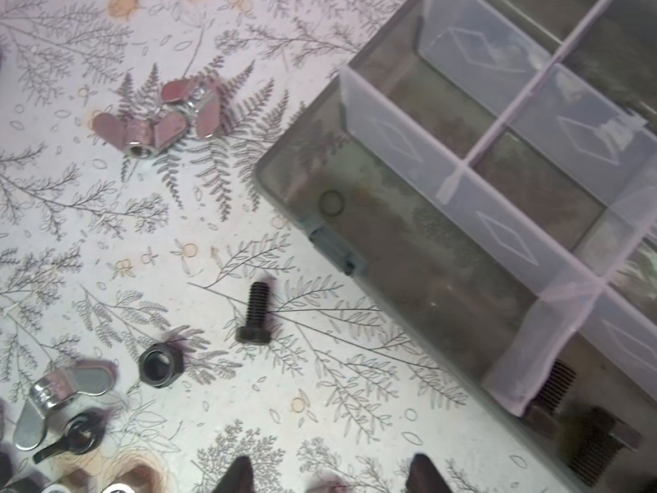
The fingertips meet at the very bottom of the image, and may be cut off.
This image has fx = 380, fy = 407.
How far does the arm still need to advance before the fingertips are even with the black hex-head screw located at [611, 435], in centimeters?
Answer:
6.1 centimeters
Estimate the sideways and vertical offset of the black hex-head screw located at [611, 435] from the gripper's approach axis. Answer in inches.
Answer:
Right: 5.2 inches and down: 2.3 inches
